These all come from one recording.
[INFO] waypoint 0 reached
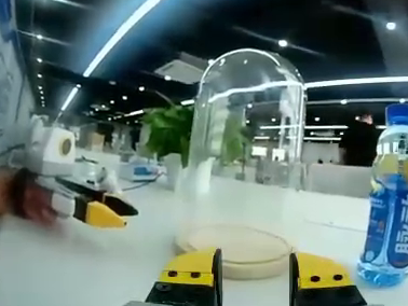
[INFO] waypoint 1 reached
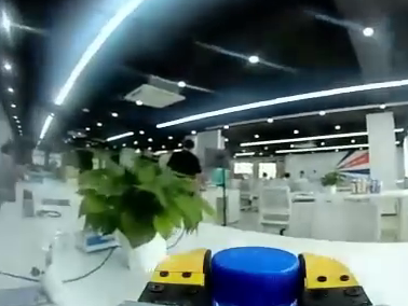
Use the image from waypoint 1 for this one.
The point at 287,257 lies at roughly 0.3 feet from the camera.
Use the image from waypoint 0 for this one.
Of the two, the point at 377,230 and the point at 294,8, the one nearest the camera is the point at 377,230.
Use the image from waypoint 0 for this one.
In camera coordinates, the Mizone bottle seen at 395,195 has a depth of 0.5 feet.
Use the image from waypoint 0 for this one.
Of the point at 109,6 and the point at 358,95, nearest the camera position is the point at 109,6.
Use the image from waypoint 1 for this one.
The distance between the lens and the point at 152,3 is 7.2 feet.
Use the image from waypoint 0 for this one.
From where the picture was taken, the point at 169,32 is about 10.7 feet away.
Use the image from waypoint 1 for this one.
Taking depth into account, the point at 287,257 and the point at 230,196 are 14.6 feet apart.
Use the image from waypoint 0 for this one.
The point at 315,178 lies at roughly 3.8 feet from the camera.
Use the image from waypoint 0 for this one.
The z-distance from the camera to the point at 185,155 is 2.3 feet.
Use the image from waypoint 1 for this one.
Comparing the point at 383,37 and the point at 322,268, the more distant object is the point at 383,37.
